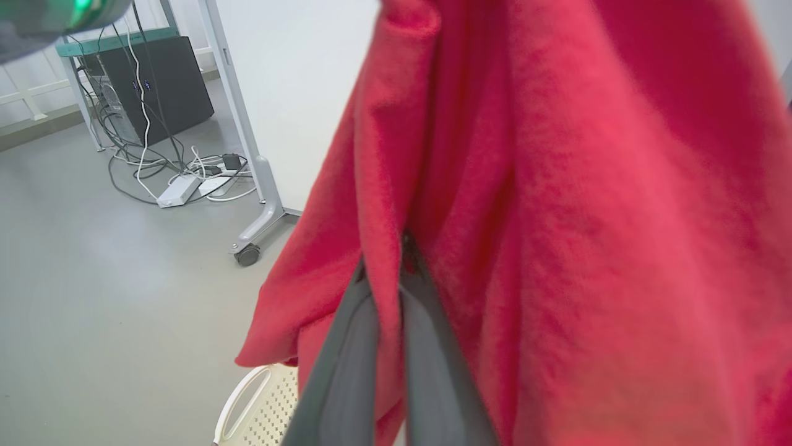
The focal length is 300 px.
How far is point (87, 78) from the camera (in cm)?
135.3
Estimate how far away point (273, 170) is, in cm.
83.5
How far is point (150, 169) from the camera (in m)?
1.34
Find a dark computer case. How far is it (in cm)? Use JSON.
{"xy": [185, 103], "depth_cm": 172.1}
